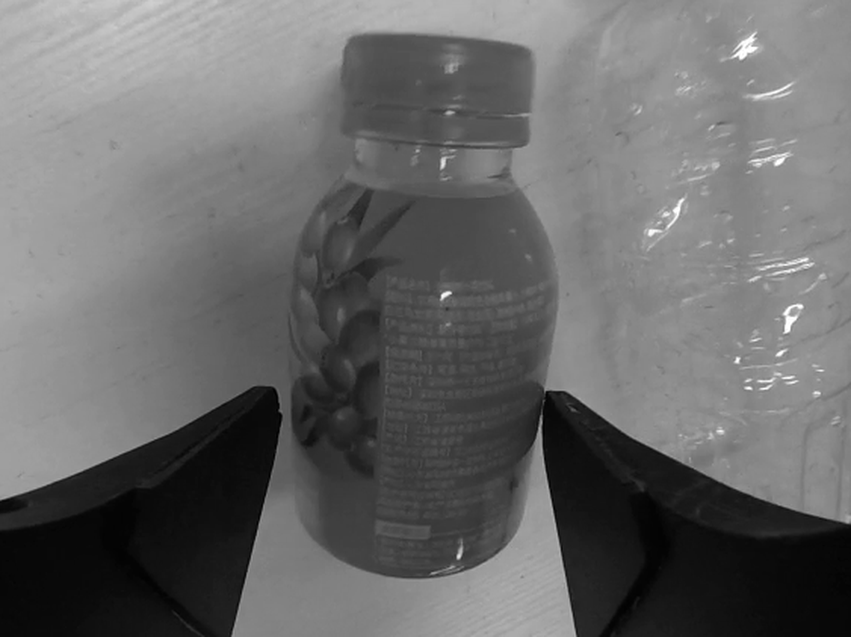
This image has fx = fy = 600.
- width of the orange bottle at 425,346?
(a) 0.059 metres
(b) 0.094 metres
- (a) 0.059 metres
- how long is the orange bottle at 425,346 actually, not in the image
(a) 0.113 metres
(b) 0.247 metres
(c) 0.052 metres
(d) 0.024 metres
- (a) 0.113 metres
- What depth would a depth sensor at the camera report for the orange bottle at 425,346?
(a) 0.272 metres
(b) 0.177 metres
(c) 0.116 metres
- (c) 0.116 metres
